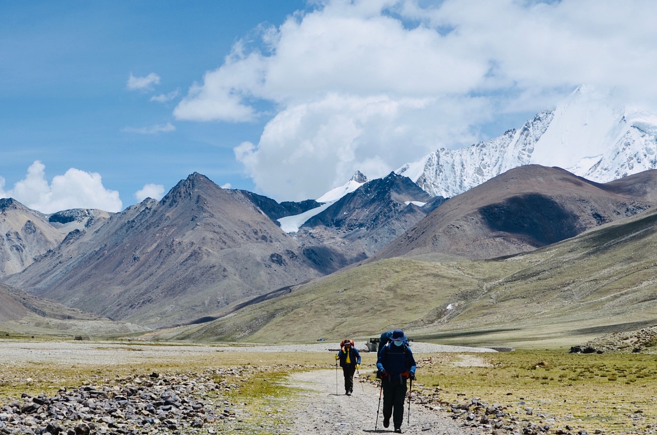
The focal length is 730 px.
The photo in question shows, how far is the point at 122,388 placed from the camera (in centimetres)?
3053

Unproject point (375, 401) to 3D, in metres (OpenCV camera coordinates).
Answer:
(2.31, 9.02, 35.56)

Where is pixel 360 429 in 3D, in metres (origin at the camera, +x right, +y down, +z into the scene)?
(1.10, 7.31, 24.93)

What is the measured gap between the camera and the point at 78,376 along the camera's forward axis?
4430cm

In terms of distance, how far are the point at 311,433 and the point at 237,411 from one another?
5.59 meters

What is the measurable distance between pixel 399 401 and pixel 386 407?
0.53m

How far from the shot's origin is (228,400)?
105 feet

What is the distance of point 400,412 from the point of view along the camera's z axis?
24647mm

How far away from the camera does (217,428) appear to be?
23.7 m

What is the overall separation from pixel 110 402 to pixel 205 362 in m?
51.7

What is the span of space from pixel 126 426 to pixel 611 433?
1449 cm

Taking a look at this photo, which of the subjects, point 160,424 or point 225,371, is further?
point 225,371

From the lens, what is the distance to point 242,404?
3133 centimetres

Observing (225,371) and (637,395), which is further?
(225,371)

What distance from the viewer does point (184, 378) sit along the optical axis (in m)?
41.0

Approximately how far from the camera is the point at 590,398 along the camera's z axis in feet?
112

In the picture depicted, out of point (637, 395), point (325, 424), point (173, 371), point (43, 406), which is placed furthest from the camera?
point (173, 371)

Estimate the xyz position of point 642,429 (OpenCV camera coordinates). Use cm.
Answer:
(986, 666, 2275)

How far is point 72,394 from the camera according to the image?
27.2m

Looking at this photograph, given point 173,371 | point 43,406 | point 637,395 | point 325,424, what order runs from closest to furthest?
1. point 43,406
2. point 325,424
3. point 637,395
4. point 173,371

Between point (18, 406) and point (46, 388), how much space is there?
11959 millimetres

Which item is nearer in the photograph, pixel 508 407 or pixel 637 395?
pixel 508 407

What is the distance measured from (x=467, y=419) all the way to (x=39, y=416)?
1462cm
